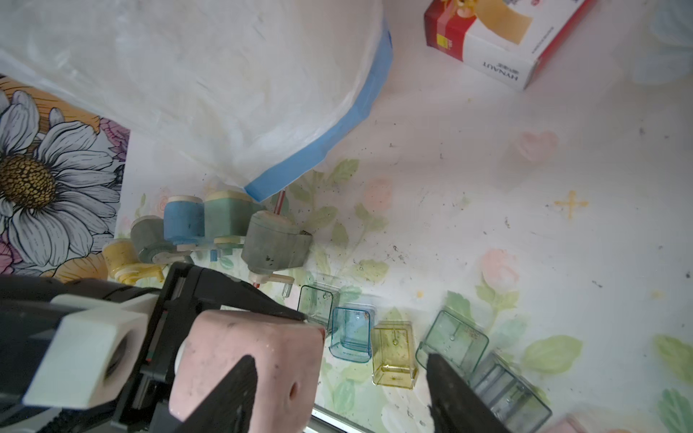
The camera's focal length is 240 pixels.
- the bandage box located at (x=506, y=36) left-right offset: right by 16 centimetres
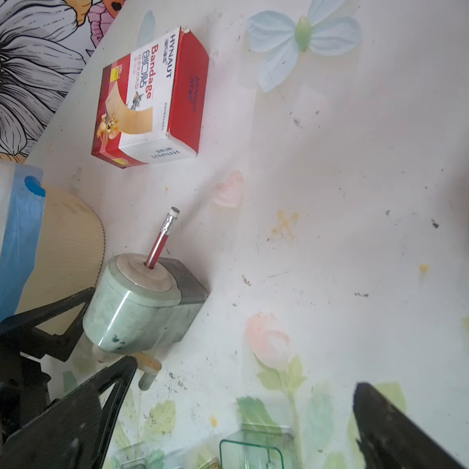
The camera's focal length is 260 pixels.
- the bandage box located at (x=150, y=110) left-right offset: left by 8 centimetres
